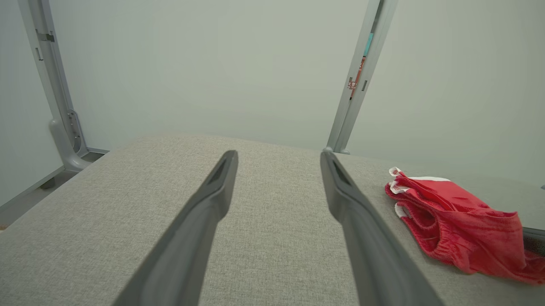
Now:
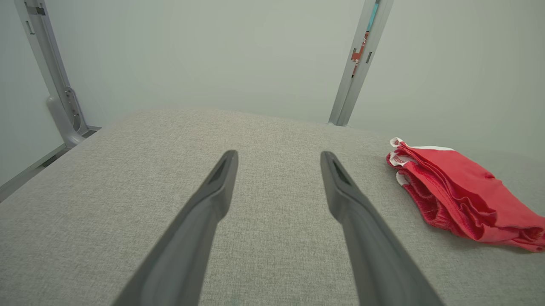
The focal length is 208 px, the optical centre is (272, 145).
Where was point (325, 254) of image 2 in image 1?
[325, 294]
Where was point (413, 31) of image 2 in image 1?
[405, 62]
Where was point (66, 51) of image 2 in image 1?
[72, 76]
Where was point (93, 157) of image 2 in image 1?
[93, 187]
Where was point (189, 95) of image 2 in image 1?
[190, 119]
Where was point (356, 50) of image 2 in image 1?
[352, 78]
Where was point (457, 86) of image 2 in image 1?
[450, 112]
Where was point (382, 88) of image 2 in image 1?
[378, 114]
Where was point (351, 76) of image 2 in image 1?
[348, 104]
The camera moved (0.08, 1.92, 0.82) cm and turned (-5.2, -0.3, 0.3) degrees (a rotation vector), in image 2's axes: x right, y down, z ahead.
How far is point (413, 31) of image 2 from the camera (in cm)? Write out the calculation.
Match in image 1: (405, 62)
Lens distortion: small
With the camera's turn undone = (405, 62) rotated by (5.2, 0.3, -0.3) degrees = (412, 38)
Disparity in y = 38 − 31 = 7 px, too small to triangulate
Estimated depth ≈ 61.6 cm
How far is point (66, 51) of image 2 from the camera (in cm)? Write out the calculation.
Match in image 1: (72, 76)
Lens distortion: too large to triangulate
Estimated depth ≈ 69.0 cm
